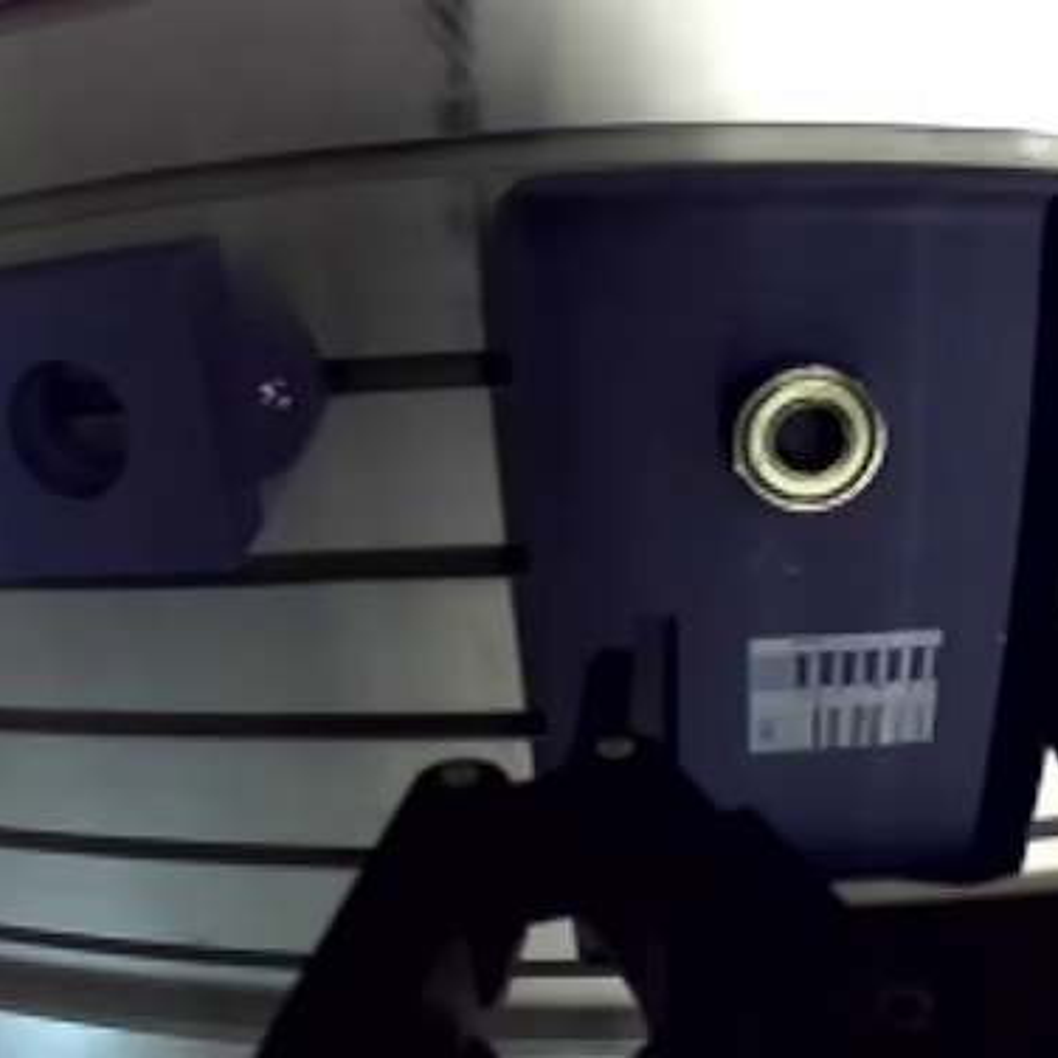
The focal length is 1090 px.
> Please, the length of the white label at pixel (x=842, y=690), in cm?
5.1 cm
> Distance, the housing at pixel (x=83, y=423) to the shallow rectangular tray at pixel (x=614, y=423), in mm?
133 mm
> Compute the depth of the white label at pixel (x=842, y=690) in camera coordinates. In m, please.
0.280 m
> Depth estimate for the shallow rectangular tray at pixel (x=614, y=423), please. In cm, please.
24.6 cm
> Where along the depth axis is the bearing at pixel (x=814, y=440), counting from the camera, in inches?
9.7 in
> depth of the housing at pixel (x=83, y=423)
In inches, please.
9.4 in
